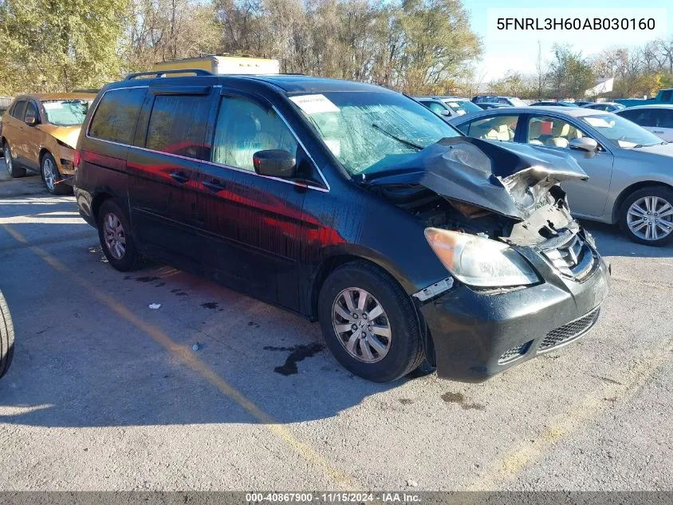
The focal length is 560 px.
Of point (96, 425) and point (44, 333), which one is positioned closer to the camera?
point (96, 425)

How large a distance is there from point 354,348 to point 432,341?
1.90 feet

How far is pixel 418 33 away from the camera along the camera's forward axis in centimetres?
4525

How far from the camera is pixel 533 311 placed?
3005mm

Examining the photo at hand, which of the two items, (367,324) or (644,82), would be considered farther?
(644,82)

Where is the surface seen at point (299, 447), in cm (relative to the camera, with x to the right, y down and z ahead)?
(-19, 101, 289)

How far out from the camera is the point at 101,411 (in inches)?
126

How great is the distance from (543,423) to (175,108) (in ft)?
11.9

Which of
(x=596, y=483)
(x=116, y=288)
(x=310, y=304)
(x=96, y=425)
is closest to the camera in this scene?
(x=596, y=483)

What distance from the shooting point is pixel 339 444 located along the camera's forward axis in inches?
114

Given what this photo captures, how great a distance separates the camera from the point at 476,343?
2.95 meters

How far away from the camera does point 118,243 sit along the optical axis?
560cm

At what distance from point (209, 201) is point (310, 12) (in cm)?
4267

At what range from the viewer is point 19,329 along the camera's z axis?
4.34 meters

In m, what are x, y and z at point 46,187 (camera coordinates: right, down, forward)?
(-5.56, -1.24, 10.67)

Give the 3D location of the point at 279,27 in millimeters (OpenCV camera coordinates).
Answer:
(-4379, -17276, 42692)

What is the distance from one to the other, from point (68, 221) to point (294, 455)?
6.65 metres

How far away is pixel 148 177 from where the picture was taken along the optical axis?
15.8ft

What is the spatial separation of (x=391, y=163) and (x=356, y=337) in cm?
115

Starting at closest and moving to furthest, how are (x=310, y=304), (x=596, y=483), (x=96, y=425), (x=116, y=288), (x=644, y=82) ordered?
(x=596, y=483), (x=96, y=425), (x=310, y=304), (x=116, y=288), (x=644, y=82)

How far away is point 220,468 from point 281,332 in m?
1.58

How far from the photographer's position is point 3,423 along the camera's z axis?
10.3 ft
